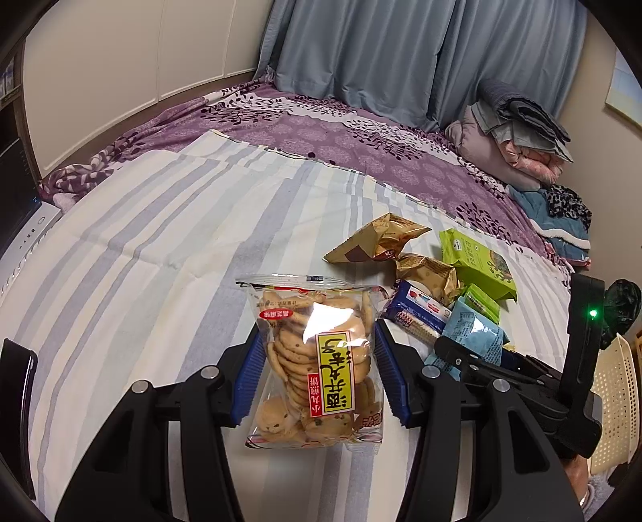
Which is closer to where the photo was taken from, the surface at [464, 392] or the surface at [234, 466]? Answer in JSON. Answer: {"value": "surface at [464, 392]"}
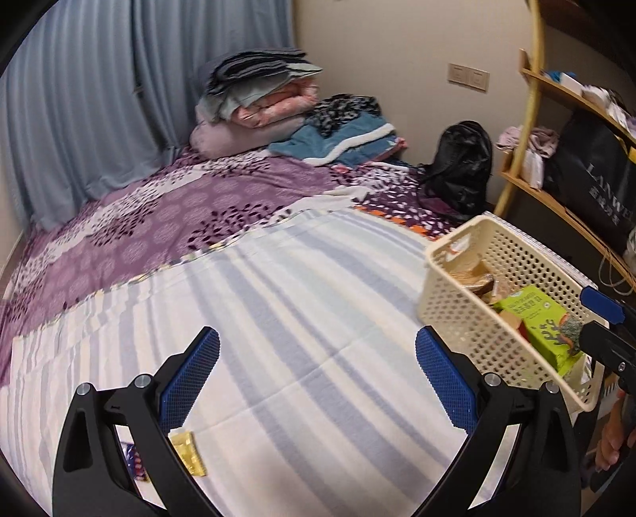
Which is closer to where the photo was taken from, the surface at [499, 188] or the surface at [215, 153]? Answer in JSON. Answer: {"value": "surface at [499, 188]"}
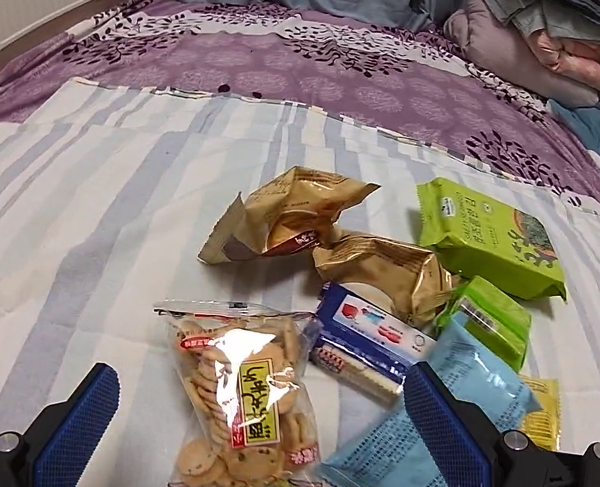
Which is closer to where the photo was taken from, the surface at [175, 30] or the surface at [394, 147]? Answer in JSON. Answer: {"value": "surface at [394, 147]"}
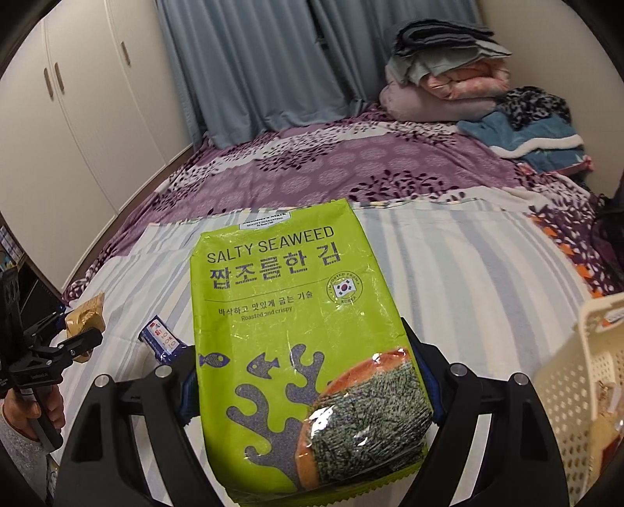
Which is closer to where the photo was taken from, the surface at [136, 269] or the surface at [396, 149]? Answer in JSON. Answer: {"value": "surface at [136, 269]"}
